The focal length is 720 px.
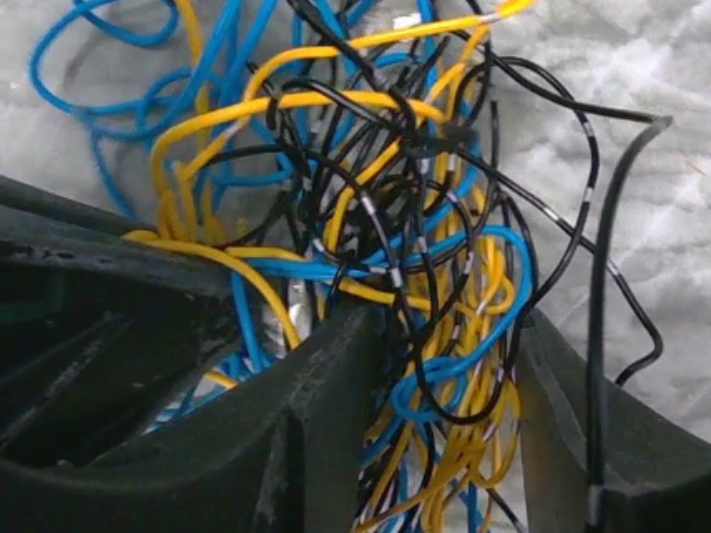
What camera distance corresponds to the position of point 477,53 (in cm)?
14.0

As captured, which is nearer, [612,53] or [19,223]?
[19,223]

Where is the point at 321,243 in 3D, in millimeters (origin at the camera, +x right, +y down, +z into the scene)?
(-6, -4, 138)

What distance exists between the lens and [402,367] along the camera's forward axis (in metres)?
0.141

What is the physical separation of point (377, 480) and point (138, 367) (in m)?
0.054

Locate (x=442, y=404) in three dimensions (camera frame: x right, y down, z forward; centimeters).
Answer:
(1.8, 2.8, 14.5)

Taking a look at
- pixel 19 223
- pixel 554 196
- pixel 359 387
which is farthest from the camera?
pixel 554 196

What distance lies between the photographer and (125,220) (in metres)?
0.138

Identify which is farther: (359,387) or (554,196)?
(554,196)

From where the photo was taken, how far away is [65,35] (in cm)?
15.7

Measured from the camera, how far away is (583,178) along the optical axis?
144 millimetres

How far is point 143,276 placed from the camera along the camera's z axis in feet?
0.391

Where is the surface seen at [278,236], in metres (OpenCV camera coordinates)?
(-0.015, -0.006, 0.155)

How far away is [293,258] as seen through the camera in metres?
0.141

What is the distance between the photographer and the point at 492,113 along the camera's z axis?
5.64 inches

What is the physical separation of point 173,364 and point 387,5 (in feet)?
0.259

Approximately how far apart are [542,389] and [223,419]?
1.60 inches

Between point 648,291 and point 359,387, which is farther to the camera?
point 648,291

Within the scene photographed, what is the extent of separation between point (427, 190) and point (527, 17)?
0.041 m

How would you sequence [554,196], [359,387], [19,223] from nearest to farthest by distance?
[19,223] → [359,387] → [554,196]

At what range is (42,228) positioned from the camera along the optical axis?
10.5cm

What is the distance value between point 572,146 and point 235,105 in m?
0.067

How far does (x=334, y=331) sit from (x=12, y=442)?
1.92 inches
